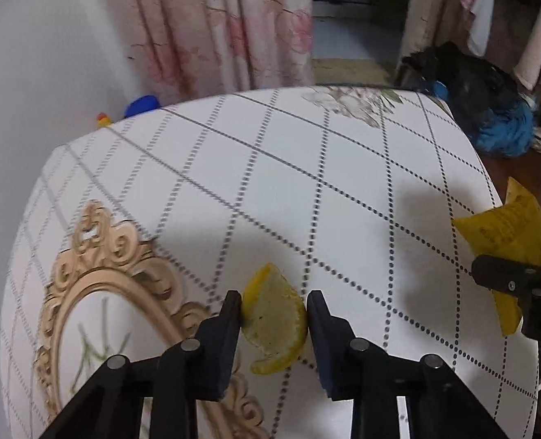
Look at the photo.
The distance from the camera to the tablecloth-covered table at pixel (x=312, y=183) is 18.8 cm.
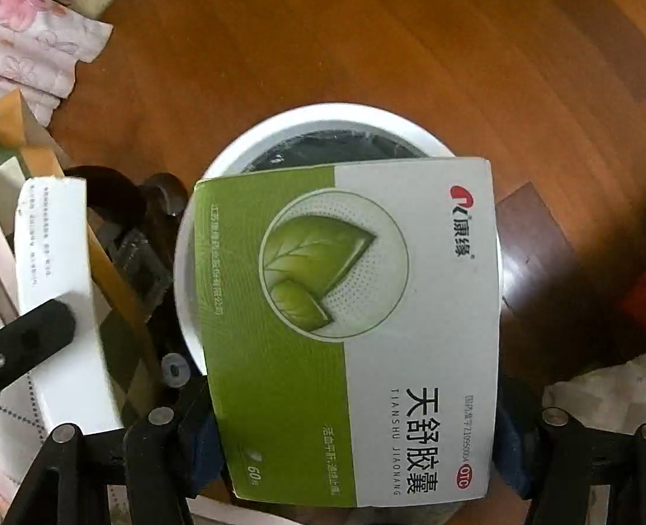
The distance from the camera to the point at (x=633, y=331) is 37.6 cm.
